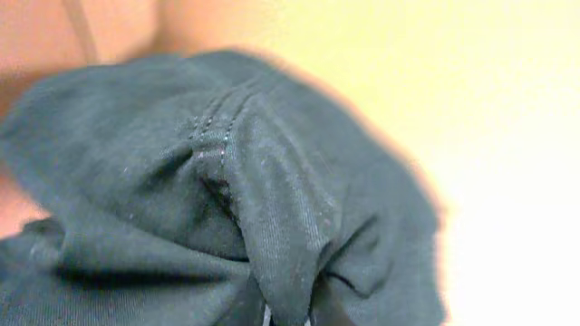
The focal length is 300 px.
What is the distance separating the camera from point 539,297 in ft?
1.240

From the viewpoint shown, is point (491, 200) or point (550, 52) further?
point (491, 200)

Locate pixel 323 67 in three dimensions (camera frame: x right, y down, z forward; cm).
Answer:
(4.1, -12.0, 36.7)

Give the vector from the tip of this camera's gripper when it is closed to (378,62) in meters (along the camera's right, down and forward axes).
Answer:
(0.100, -0.148, 0.234)

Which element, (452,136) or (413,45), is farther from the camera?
(452,136)

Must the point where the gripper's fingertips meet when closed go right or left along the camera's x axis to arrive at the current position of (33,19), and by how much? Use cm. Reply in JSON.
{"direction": "left", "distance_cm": 25.8}

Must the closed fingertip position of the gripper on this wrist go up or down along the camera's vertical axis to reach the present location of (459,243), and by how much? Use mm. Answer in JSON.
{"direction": "down", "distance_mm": 73}

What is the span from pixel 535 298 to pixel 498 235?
0.083m

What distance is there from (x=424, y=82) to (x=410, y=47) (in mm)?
42

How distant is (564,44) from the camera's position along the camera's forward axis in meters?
0.241

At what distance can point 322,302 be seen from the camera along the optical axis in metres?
0.063

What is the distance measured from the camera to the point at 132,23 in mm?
399

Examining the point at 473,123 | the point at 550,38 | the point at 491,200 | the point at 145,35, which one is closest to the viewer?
the point at 550,38

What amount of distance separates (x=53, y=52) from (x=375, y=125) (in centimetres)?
39.0

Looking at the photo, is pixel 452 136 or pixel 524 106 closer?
pixel 524 106

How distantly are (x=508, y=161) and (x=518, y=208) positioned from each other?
0.279ft

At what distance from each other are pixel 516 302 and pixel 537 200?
13.2cm

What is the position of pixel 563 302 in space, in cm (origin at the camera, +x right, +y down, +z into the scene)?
(35.8, 18.3, 38.3)

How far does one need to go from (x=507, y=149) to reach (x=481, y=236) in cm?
14.4

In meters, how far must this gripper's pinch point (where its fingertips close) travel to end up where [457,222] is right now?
0.395

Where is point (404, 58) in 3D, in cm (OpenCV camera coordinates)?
(12.2, -11.2, 31.2)

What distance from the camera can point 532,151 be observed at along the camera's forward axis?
31.6cm

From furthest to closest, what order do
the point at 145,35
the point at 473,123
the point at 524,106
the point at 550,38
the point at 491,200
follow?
the point at 145,35, the point at 491,200, the point at 473,123, the point at 524,106, the point at 550,38

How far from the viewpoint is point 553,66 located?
0.832ft

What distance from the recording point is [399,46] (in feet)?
1.007

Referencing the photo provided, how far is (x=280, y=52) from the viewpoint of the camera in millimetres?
382

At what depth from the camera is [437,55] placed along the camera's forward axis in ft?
0.965
